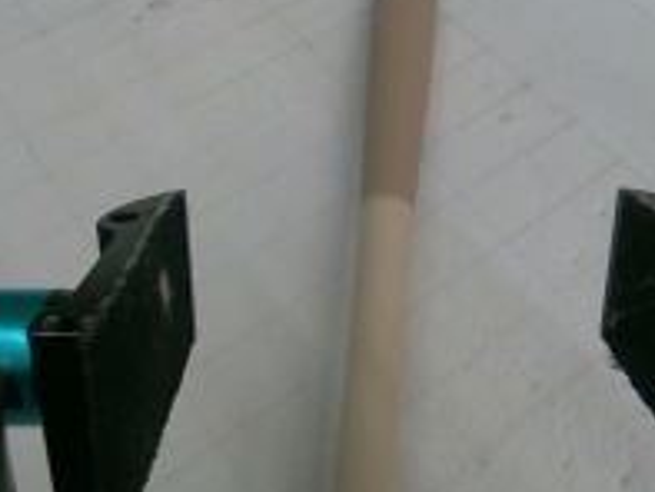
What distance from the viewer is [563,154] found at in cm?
21.9

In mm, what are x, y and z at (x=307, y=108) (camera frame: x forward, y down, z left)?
(228, -44, 6)

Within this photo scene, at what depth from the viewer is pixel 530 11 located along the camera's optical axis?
9.92 inches

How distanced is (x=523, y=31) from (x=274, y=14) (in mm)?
87

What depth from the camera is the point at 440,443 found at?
0.572 ft

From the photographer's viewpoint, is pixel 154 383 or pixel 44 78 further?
pixel 44 78

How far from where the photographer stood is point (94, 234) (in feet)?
0.670

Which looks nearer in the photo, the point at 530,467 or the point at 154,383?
the point at 154,383

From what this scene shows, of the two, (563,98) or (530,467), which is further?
(563,98)

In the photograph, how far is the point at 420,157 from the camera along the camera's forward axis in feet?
0.714

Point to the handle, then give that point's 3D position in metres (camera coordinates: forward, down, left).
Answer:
(377, 267), at (0.198, 0.006, -0.014)

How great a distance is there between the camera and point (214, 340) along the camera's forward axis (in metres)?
0.188

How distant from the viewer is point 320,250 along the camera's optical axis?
0.660ft

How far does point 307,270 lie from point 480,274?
0.047m

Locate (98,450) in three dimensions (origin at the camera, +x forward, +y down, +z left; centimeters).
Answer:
(7.0, 2.0, 2.2)

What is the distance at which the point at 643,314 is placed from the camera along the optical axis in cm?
9.5

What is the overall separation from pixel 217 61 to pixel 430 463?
14.4 centimetres

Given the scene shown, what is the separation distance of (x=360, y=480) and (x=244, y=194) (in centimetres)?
8.7
